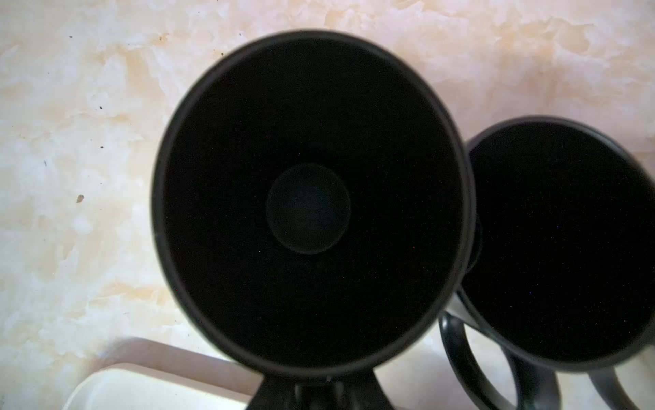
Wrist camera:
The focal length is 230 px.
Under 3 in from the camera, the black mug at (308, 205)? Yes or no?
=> No
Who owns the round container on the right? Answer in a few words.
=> Can't tell from the photo.
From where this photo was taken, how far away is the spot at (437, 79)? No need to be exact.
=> 7 in
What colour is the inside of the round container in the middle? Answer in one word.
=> Black
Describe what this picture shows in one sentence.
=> Two round, dark containers are seen from above on a pale marbled surface, with part of a cream-coloured object at the lower left.
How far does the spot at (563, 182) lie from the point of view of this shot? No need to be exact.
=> 4 in
